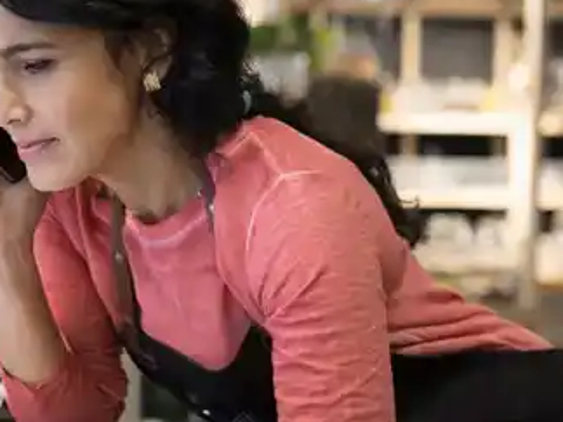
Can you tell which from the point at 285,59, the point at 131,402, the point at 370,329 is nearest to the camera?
the point at 370,329

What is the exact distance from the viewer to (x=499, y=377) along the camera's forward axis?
1260 millimetres

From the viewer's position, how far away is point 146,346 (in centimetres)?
132

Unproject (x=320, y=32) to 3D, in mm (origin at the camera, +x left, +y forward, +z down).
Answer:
(-127, 4507, -588)

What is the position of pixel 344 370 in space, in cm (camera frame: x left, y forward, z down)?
(-5, 107, 13)

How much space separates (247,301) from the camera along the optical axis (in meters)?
1.18

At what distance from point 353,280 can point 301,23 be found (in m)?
3.44

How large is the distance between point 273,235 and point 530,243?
12.4ft

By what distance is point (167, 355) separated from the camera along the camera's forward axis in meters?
1.29

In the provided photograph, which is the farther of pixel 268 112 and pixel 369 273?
pixel 268 112

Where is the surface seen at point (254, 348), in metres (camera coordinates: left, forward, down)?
(0.02, 1.22, 0.12)

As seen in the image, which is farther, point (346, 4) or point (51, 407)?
point (346, 4)

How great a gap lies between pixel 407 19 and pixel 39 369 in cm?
397

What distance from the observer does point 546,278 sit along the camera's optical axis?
4.90m

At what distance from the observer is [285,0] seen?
489 cm

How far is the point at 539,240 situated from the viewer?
195 inches

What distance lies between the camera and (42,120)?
116cm

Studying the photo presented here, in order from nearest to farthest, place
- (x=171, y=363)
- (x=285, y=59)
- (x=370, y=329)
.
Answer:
(x=370, y=329)
(x=171, y=363)
(x=285, y=59)

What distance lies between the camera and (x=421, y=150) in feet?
17.7

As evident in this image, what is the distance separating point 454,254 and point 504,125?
19.5 inches

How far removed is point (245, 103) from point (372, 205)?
7.5 inches

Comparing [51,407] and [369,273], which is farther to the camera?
[51,407]
